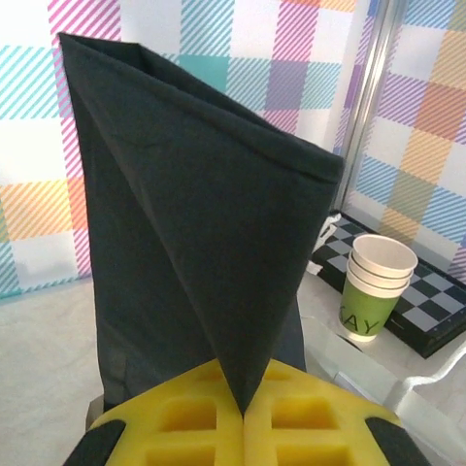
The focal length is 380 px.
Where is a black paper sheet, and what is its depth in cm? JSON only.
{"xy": [208, 201], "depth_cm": 6.2}
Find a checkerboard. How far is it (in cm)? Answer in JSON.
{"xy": [438, 306], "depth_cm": 60.7}
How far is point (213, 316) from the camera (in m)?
0.068
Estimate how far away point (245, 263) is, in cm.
6.2
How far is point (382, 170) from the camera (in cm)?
83.7
